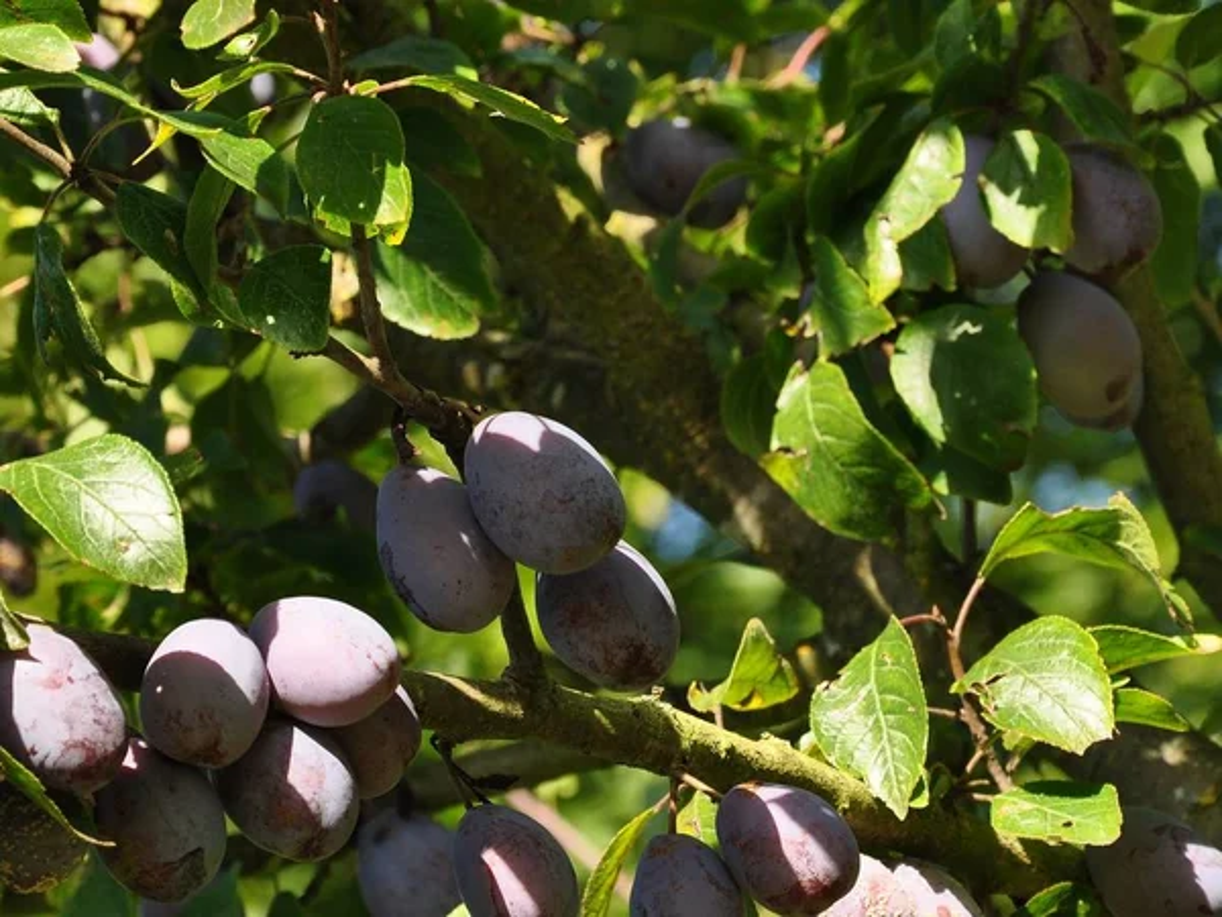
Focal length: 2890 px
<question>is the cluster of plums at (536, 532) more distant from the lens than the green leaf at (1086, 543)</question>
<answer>No.</answer>
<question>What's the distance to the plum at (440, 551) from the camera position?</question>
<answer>68.5cm.</answer>
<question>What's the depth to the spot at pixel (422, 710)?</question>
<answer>68.5cm.</answer>
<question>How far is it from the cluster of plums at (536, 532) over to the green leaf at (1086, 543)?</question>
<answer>20.3cm.</answer>
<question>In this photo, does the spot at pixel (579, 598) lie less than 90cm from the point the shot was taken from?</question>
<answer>Yes.</answer>
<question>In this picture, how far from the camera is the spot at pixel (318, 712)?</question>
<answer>66.3cm.</answer>
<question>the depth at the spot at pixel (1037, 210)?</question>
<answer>85.0cm.</answer>
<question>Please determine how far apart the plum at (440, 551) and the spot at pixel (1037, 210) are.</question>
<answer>25.3cm.</answer>
